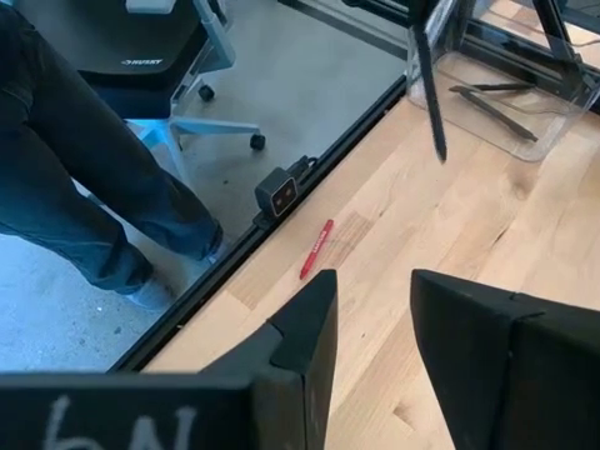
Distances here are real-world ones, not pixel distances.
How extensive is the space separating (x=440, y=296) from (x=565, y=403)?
0.038 m

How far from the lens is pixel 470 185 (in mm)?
538

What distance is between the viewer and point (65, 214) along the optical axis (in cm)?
90.9

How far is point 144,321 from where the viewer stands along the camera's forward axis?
4.196ft

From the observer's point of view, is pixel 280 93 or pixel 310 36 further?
pixel 310 36

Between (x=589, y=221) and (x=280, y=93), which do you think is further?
(x=280, y=93)

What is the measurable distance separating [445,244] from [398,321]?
120 mm

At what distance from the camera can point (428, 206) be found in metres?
0.526

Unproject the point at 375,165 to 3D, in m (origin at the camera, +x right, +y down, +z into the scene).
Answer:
(0.107, -0.084, 0.567)

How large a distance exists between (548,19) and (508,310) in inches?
25.60

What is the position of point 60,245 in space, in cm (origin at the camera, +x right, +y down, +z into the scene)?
(-54.6, 4.7, 97.6)

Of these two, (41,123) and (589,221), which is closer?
(589,221)

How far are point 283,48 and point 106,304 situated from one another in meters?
1.252

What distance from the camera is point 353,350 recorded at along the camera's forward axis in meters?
0.440

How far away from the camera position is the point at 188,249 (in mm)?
1272

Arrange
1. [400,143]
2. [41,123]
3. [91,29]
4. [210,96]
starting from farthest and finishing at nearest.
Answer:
[210,96] > [91,29] > [41,123] > [400,143]

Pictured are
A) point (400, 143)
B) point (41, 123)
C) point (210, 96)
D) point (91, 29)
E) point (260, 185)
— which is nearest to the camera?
point (260, 185)

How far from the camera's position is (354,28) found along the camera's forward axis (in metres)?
1.849

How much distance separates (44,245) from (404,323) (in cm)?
87.1

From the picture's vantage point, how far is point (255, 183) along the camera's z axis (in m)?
1.444

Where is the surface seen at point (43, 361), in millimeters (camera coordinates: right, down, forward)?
(-744, 398, 1239)

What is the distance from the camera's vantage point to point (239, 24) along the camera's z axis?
1909mm

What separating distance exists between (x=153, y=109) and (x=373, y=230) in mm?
753
